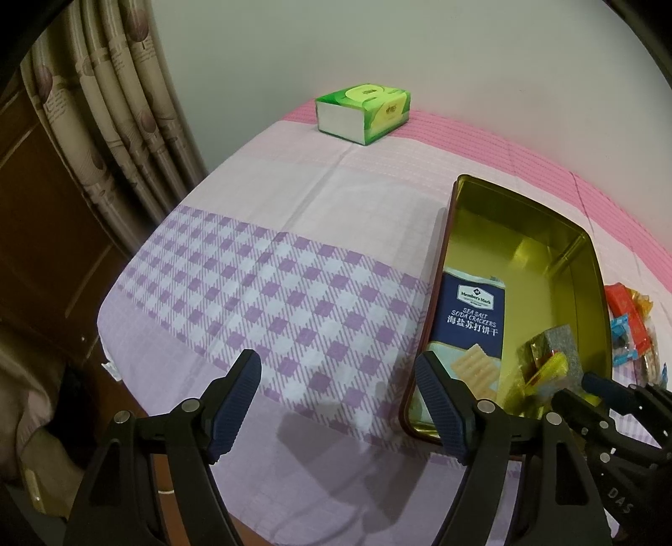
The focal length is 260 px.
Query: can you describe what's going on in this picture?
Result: black robot grippers are reaching over a table covered with a pink, white and purple checked cloth. a shiny gold-green tray holds some packaged snacks, with more colorful wrappers beside it. a green and white box sits near the wall, and patterned curtains hang on the left.
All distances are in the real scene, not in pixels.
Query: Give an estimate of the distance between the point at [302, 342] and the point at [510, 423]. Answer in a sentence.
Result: Measured point to point, the point at [302, 342] and the point at [510, 423] are 0.18 metres apart.
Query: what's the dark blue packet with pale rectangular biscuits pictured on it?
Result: it's a pack of crackers.
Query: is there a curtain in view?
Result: yes, a patterned beige curtain hangs at the upper left.
